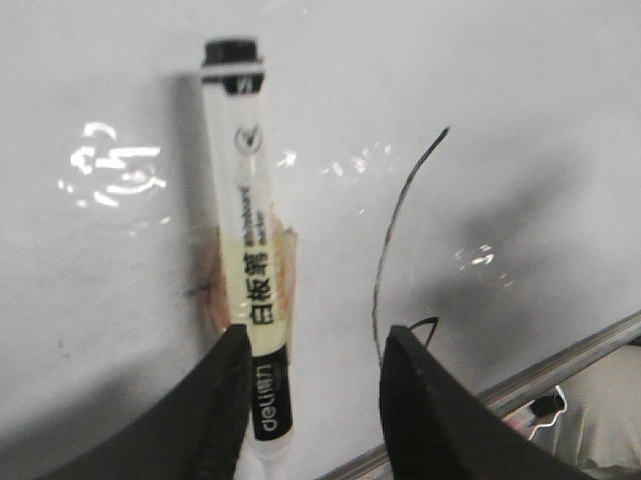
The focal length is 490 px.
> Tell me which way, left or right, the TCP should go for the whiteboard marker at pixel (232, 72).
Left for the whiteboard marker at pixel (232, 72).
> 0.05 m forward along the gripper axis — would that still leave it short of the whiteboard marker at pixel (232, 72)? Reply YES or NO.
NO
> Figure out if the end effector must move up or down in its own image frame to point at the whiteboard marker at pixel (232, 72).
The gripper should go up.
